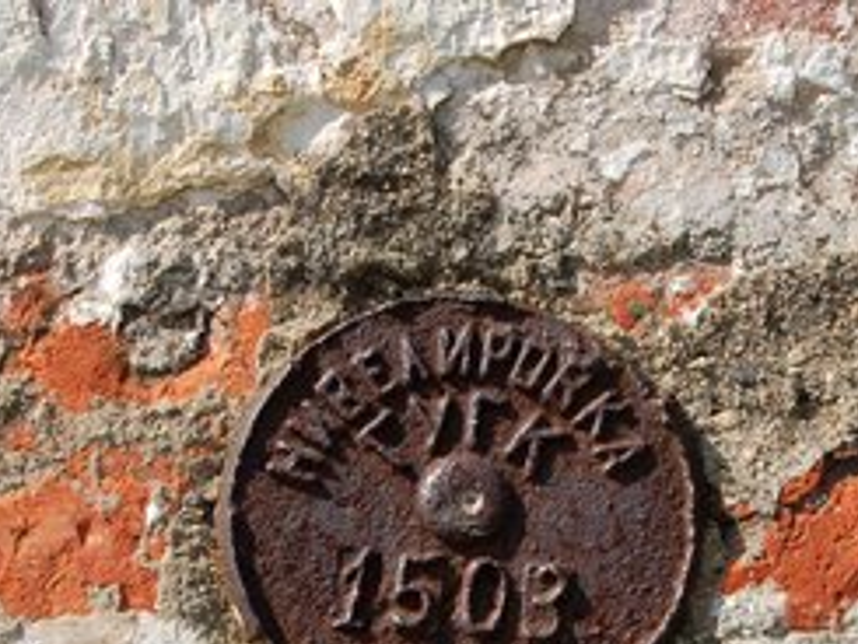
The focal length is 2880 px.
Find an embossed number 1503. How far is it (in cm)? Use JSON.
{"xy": [450, 593], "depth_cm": 49.6}
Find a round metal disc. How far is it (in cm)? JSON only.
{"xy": [460, 519], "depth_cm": 49.7}
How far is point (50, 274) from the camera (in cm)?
51.7
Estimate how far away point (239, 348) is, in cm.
51.0
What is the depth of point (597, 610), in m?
0.496
